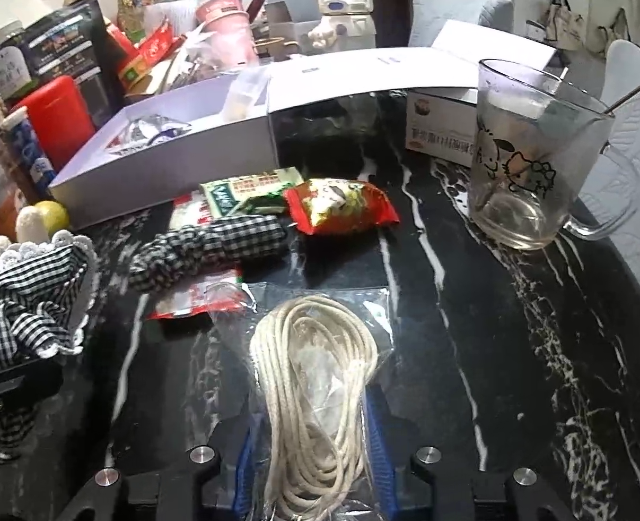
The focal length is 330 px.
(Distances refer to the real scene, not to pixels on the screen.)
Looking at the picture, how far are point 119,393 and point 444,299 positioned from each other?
0.188m

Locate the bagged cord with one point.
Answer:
(315,395)

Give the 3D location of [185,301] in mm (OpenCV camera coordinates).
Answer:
(-76, 22, 173)

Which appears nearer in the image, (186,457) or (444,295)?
(186,457)

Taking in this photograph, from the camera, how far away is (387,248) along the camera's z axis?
20.0 cm

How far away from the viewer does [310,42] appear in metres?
0.526

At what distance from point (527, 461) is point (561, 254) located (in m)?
0.150

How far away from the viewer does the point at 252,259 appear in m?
0.192

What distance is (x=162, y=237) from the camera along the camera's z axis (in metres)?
0.173

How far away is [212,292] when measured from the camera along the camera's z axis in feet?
0.578

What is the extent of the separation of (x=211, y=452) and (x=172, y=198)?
24.5 cm

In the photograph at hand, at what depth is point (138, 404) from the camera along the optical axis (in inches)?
5.47

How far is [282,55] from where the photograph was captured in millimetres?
526

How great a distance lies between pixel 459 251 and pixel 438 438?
11.8 cm

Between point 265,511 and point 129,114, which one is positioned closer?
point 265,511

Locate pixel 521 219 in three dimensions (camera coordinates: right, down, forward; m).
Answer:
(0.122, -0.029, 0.171)

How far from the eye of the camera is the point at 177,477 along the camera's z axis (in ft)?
0.197

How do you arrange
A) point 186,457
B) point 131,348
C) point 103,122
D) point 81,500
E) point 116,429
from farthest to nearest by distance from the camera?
point 103,122 → point 131,348 → point 116,429 → point 186,457 → point 81,500
